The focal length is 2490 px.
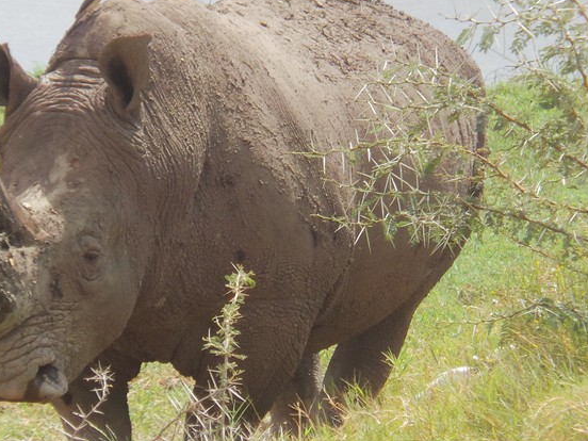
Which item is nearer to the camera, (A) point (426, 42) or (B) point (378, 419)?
(B) point (378, 419)

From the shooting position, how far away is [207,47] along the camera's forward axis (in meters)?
9.11

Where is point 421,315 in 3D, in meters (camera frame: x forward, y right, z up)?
(15.19, 0.77, -0.58)

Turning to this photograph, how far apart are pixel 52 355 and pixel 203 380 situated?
1.70m

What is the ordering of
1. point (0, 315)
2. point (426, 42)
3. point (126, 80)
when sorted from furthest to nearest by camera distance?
point (426, 42) > point (126, 80) > point (0, 315)

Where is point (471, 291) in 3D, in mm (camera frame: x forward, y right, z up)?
(15600, 1107, -442)

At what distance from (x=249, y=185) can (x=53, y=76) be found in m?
0.85

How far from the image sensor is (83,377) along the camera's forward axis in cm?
922

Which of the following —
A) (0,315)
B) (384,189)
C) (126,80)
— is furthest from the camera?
(384,189)

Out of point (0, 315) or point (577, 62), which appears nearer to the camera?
point (0, 315)

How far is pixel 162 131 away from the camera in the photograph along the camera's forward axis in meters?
8.35

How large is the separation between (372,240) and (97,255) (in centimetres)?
245

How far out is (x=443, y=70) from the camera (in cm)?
1105

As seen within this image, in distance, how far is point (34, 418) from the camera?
42.2 ft

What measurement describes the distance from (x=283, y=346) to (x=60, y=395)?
2.04 m

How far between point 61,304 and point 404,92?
12.9 ft

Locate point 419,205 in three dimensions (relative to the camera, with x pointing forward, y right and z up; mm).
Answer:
(9580, 480, 59)

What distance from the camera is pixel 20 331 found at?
7288 millimetres

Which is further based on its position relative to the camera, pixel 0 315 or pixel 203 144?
pixel 203 144

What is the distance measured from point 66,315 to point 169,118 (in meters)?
1.07

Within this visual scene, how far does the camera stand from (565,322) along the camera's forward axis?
9.49 metres

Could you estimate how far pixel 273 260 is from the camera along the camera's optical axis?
8956 millimetres

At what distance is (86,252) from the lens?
7749 millimetres
